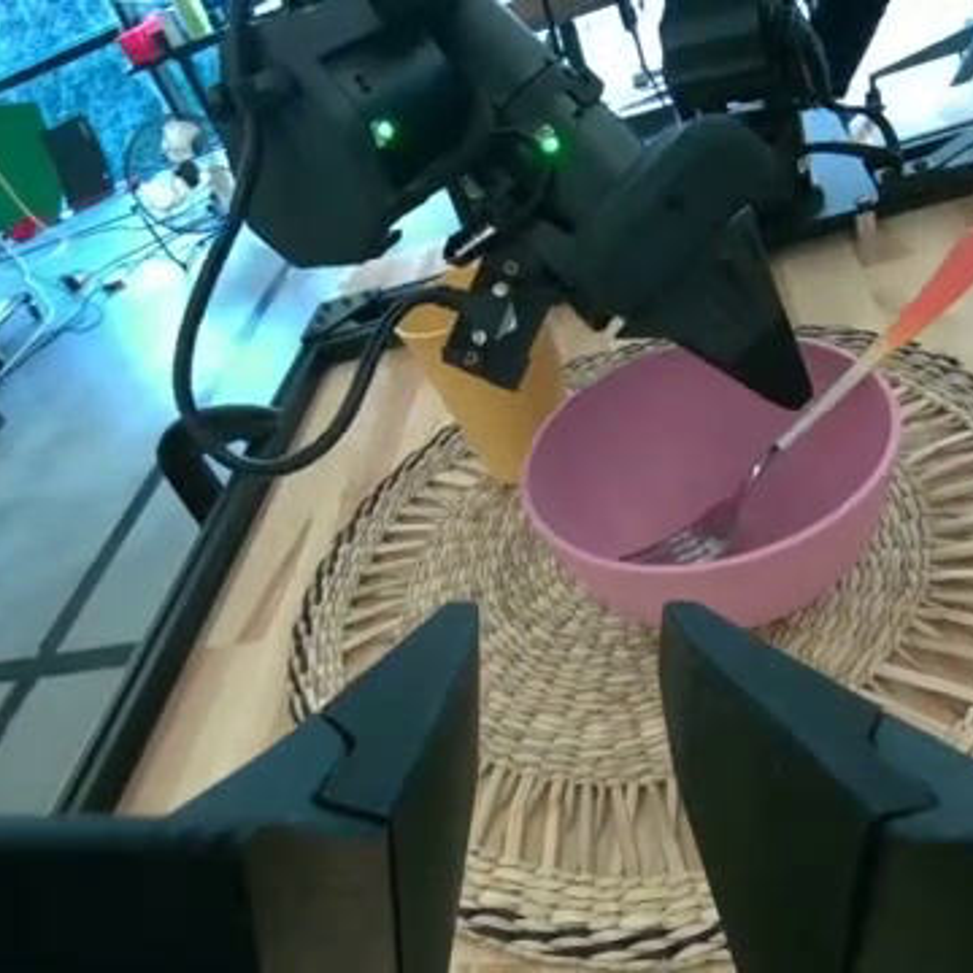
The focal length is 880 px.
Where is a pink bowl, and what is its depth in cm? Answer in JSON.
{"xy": [647, 444], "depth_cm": 42.5}
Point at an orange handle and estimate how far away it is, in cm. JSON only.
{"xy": [971, 255], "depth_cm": 32.7}
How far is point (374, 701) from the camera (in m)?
0.077
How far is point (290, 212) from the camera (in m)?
0.293
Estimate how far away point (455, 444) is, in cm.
55.9
